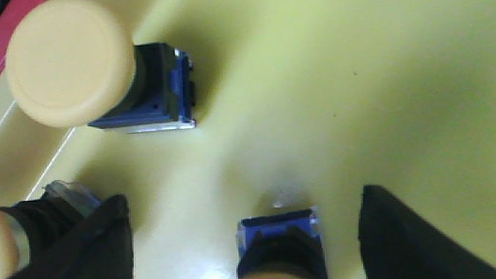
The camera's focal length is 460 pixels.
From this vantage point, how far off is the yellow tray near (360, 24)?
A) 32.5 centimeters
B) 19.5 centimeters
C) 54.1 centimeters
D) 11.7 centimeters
B
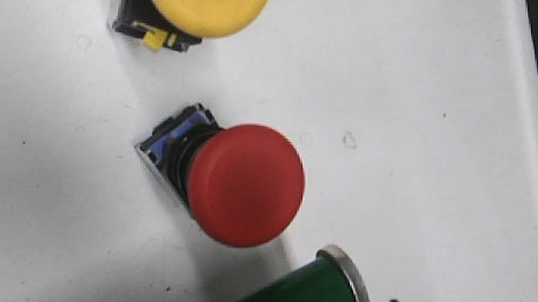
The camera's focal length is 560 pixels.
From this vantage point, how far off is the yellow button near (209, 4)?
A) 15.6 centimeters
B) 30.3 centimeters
A
